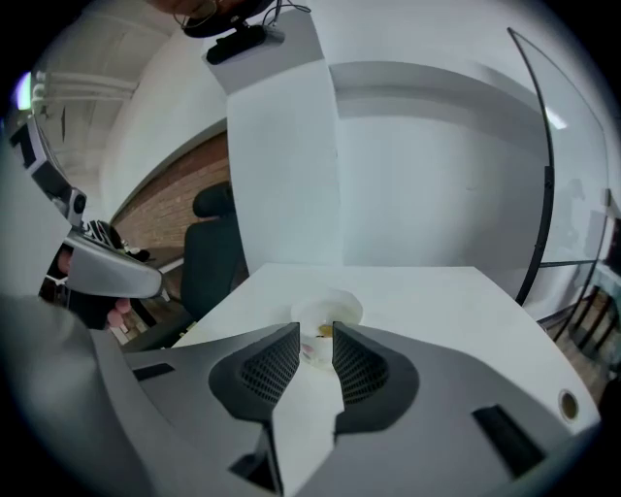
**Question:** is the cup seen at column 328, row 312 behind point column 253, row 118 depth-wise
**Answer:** no

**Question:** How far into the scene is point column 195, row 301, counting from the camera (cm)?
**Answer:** 61.4 centimeters, roughly.

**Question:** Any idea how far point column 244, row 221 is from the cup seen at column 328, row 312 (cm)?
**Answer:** About 46.0 centimeters, straight-line.

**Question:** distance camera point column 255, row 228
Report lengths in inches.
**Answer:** Maybe 20.1 inches.

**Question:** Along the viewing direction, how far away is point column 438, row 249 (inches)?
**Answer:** I'd say 20.5 inches.

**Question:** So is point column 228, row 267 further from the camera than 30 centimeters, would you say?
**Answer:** yes

